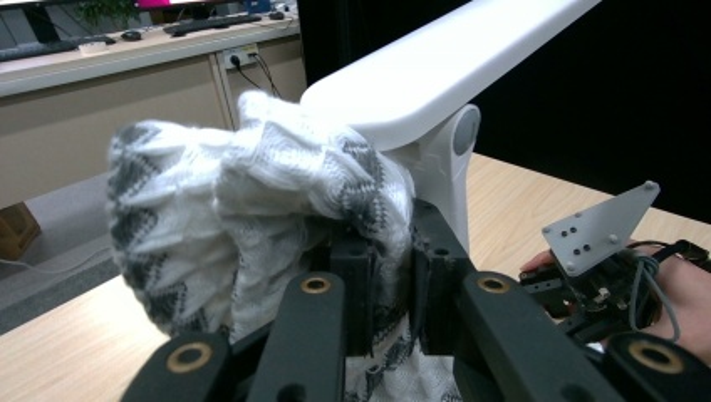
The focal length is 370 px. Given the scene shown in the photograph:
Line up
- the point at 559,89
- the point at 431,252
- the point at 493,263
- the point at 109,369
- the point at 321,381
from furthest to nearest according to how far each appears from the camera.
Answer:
the point at 559,89, the point at 493,263, the point at 109,369, the point at 431,252, the point at 321,381

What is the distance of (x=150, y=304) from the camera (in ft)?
0.298

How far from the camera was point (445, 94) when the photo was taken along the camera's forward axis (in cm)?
10.0

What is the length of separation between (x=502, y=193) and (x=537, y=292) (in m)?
0.281

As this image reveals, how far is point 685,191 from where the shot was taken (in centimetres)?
102.1

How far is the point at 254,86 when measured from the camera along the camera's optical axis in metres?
1.749

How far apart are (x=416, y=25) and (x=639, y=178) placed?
2.976 ft

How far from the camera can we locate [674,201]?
3.439 ft

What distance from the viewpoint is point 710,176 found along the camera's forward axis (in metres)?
0.972

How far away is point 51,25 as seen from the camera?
60.13 inches

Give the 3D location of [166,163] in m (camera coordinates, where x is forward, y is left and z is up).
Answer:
(0.089, 0.046, 0.009)

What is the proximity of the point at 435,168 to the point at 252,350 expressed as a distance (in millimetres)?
75

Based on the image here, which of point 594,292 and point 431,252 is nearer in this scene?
point 431,252

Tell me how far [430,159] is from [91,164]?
167.1 cm

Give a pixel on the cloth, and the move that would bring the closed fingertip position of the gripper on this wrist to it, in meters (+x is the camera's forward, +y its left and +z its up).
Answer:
(208, 208), offset (-0.026, 0.045, 0.006)

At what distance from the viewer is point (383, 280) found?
0.088 metres

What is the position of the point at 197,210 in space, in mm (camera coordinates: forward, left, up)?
(88, 38, -2)

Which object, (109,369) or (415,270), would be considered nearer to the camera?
(415,270)
